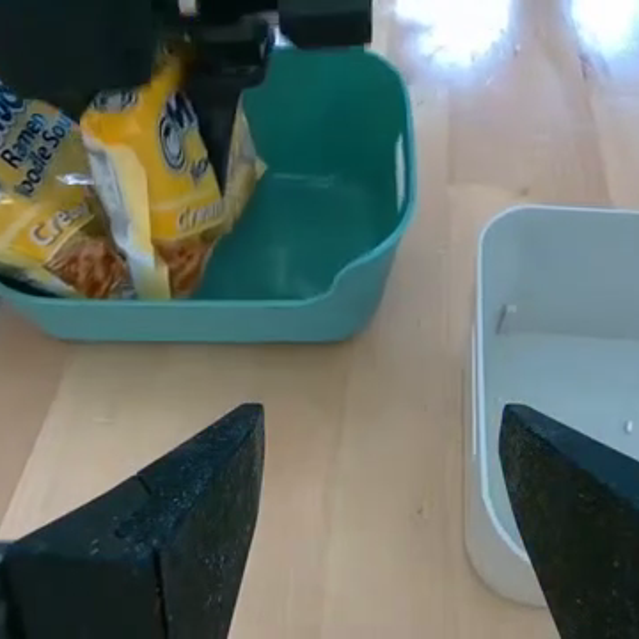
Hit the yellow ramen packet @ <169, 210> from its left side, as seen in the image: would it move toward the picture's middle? yes
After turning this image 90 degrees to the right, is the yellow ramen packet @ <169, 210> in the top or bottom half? top
